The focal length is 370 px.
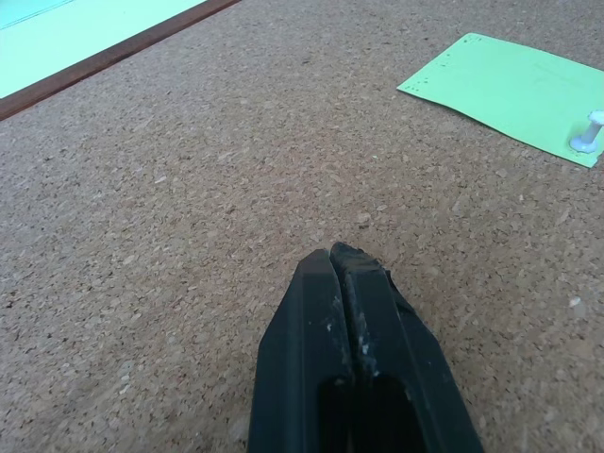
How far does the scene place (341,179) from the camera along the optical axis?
0.128 metres

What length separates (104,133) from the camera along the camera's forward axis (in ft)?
0.540

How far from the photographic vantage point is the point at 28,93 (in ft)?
0.643

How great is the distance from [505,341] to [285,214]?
7.1 centimetres

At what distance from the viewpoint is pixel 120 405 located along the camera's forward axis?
91mm

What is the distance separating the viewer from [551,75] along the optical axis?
149mm

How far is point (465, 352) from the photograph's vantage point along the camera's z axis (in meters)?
0.088

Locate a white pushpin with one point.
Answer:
(587, 132)

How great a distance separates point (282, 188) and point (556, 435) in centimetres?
9.8

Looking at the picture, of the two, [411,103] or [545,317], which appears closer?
[545,317]

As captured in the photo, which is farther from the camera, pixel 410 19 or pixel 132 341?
pixel 410 19

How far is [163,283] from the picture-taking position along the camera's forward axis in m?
0.111

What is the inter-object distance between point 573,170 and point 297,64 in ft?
0.408

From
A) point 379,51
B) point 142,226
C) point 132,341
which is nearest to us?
point 132,341

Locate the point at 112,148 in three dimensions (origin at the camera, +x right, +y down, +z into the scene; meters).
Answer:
(-0.080, -0.034, 0.157)

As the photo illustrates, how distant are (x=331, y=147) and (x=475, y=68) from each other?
0.078 meters

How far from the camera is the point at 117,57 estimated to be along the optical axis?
0.689ft

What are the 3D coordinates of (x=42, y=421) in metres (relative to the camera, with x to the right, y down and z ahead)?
(-0.064, 0.048, 0.091)
